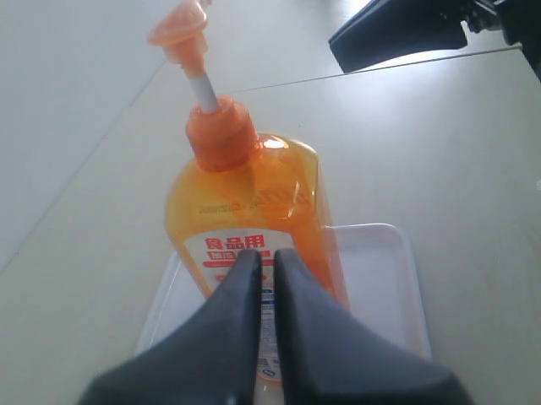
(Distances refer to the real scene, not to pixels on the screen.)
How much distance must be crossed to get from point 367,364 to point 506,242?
0.380 meters

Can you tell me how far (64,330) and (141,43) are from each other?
24.83 inches

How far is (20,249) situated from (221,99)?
501mm

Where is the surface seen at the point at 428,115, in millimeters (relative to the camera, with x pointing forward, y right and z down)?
(561, 213, -92)

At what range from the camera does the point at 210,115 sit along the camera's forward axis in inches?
7.98

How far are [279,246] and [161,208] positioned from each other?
0.370 m

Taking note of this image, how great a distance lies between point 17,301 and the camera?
19.60 inches

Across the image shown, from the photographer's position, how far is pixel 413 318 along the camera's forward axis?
0.353 metres

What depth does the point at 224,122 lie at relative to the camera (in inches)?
7.99

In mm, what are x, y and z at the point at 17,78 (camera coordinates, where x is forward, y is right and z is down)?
(592, -354, -149)

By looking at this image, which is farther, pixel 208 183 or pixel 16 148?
pixel 16 148

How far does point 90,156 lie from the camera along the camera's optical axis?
0.720 metres

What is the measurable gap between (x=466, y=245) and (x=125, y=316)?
0.348 meters

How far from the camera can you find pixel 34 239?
0.583m

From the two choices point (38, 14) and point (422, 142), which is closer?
point (422, 142)

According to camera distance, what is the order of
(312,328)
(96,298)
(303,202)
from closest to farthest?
(312,328)
(303,202)
(96,298)

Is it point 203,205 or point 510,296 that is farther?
point 510,296

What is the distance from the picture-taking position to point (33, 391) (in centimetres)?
39.8

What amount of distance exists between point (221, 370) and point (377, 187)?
17.24 inches

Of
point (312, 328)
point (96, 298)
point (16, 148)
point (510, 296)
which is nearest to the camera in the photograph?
point (312, 328)

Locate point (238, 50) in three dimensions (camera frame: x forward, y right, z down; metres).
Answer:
(0.913, -0.066, -0.293)

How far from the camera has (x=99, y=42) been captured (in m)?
0.756

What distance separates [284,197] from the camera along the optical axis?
0.704 feet
